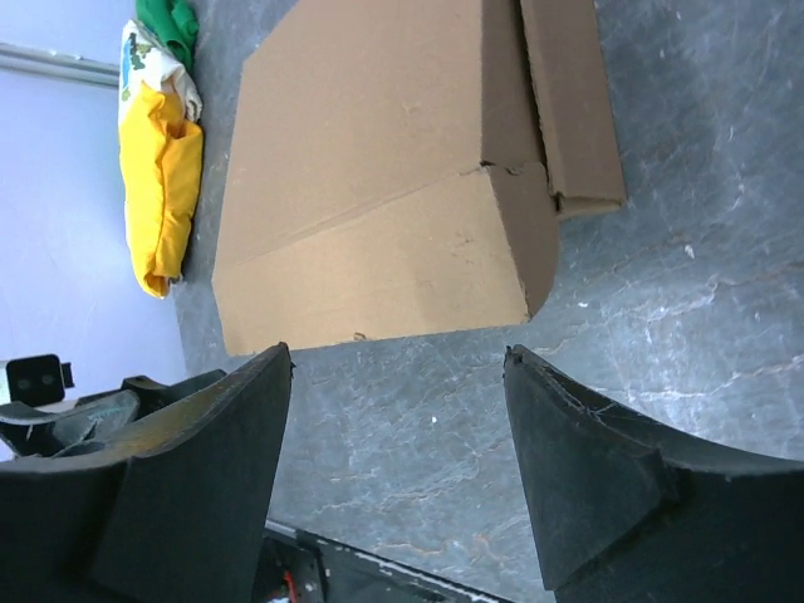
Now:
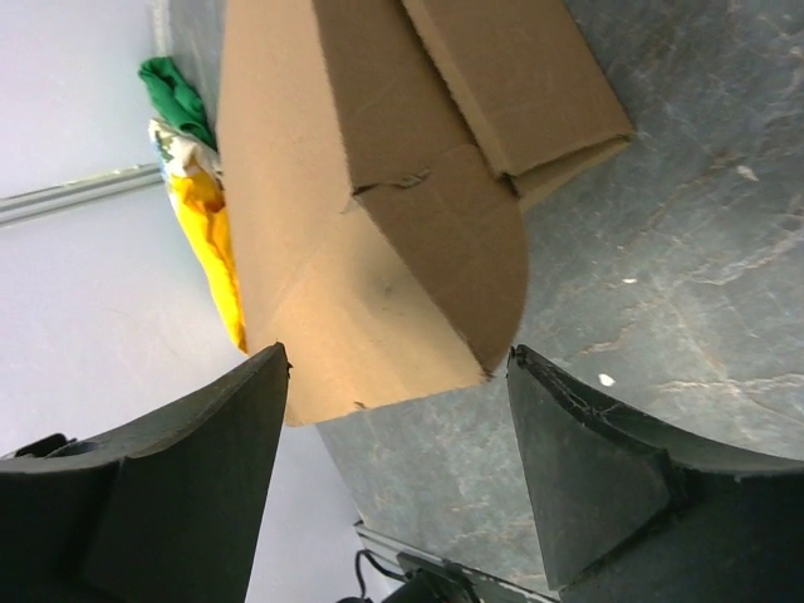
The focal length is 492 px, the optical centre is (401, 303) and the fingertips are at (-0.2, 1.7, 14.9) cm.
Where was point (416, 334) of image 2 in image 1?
[475, 279]
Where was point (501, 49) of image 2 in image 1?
[574, 110]
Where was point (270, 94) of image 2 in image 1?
[381, 66]
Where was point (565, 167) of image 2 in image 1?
[587, 206]
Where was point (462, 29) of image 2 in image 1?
[558, 86]
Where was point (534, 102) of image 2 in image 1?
[584, 154]
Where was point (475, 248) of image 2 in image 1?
[535, 234]
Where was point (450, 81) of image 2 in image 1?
[543, 116]
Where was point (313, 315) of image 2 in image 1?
[354, 249]
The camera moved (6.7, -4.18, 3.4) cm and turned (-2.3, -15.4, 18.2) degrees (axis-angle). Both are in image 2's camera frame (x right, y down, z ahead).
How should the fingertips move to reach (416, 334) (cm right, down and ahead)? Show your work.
In image 1: (475, 279)
Lens distortion: small
Without the rotation = (475, 279) rotated by (2.3, 15.4, -18.2) degrees = (602, 211)
Shift in x = 602 − 416 = 186 px
Pixels from centre = 602 − 401 = 201 px
Depth = (focal length × move right − pixels from centre × move ahead) / shift = (492 × 6.7 − 201 × 3.4) / 186 = (3296.4 − 683.4) / 186 = 2613 / 186 = 14.0 cm
Right of the camera = (x − centre x) × depth / focal length = (416 − 401) × 14.0 / 492 = 0.4 cm
Down from the camera = (y − centre y) × depth / focal length = (334 − 303) × 14.0 / 492 = 0.9 cm
Offset = (right, down, depth) − fingertips = (0.4, 0.9, 14.0) − (-0.2, 1.7, 14.9) = (0.6, -0.8, -0.9) cm
Between the fingers? maybe
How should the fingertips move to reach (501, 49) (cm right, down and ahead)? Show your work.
In image 1: (574, 110)
Lens distortion: small
Without the rotation = (574, 110) rotated by (2.3, 15.4, -18.2) degrees = (657, -13)
Shift in x = 657 − 501 = 156 px
Pixels from centre = 657 − 401 = 256 px
Depth = (focal length × move right − pixels from centre × move ahead) / shift = (492 × 6.7 − 256 × 3.4) / 156 = (3296.4 − 870.4) / 156 = 2426 / 156 = 15.6 cm
Right of the camera = (x − centre x) × depth / focal length = (501 − 401) × 15.6 / 492 = 3.2 cm
Down from the camera = (y − centre y) × depth / focal length = (49 − 303) × 15.6 / 492 = -8.1 cm
Offset = (right, down, depth) − fingertips = (3.2, -8.1, 15.6) − (-0.2, 1.7, 14.9) = (3.4, -9.8, 0.7) cm
Between the fingers? no
